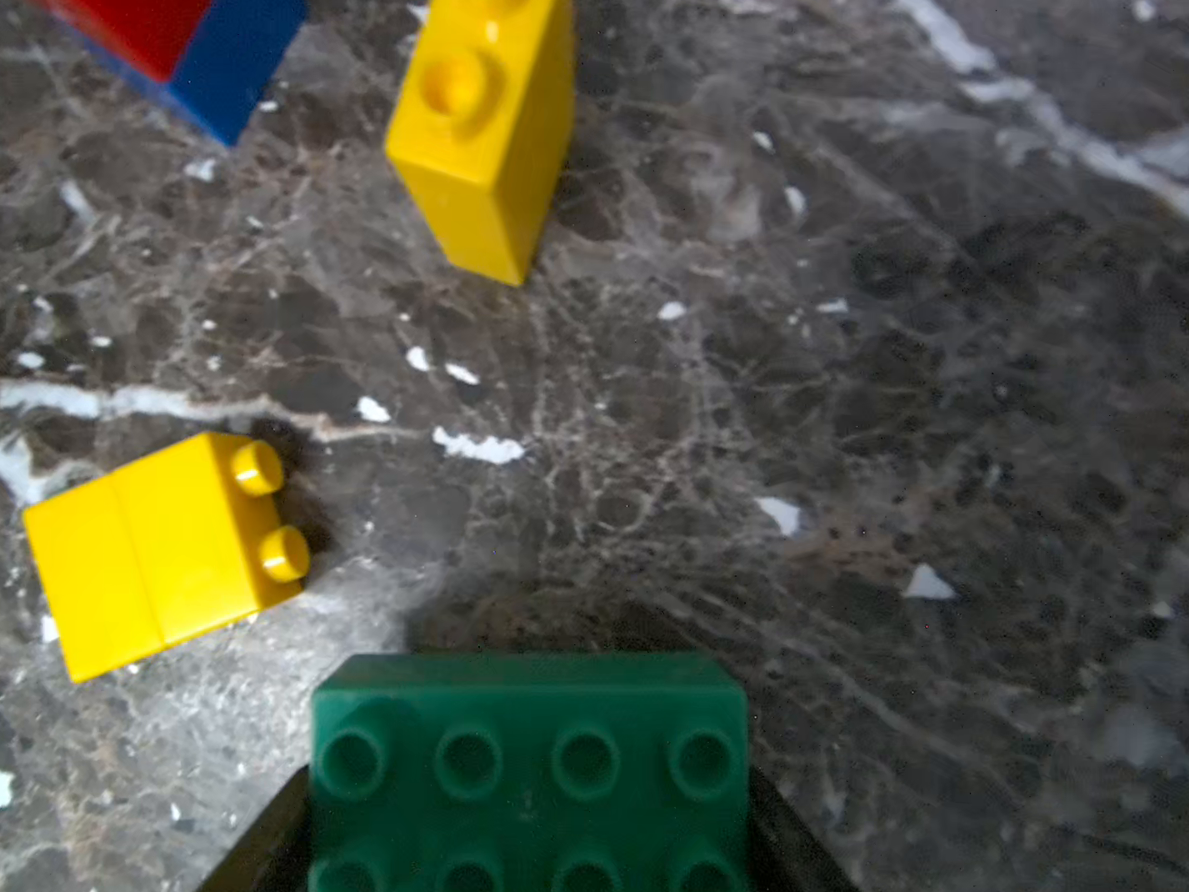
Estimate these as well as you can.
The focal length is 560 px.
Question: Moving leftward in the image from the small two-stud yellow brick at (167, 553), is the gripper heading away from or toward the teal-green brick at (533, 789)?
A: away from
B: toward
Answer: A

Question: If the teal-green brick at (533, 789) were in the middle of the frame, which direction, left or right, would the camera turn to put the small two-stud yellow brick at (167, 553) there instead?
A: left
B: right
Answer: A

